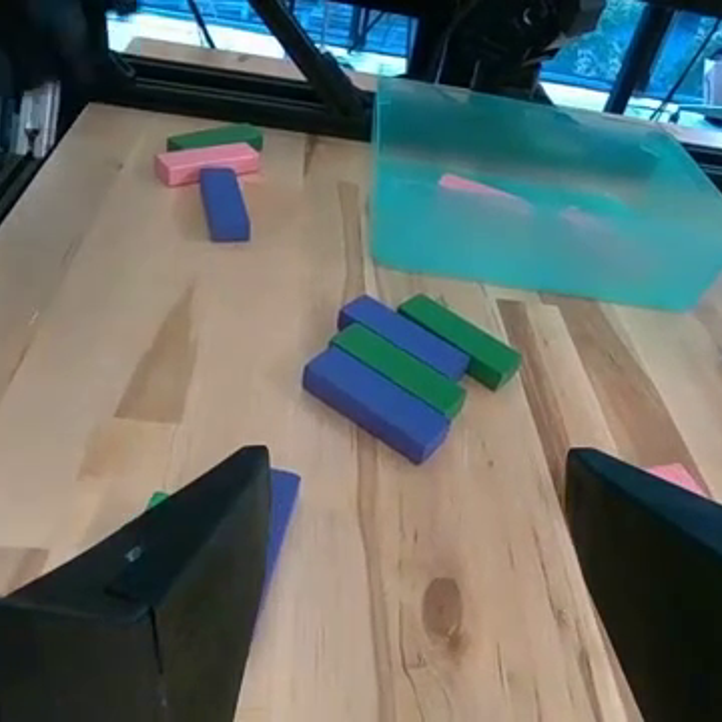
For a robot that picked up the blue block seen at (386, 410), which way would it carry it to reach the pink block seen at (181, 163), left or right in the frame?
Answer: left
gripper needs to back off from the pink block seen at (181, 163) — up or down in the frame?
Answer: down
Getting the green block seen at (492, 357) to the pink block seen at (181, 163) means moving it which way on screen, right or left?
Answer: left
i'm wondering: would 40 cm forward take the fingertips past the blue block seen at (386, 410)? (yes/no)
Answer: yes
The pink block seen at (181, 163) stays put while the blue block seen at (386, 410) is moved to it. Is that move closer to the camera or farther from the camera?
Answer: farther
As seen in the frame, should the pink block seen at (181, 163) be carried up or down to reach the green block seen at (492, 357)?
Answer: down
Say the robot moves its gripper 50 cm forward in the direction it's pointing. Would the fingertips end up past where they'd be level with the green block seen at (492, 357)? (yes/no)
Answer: yes
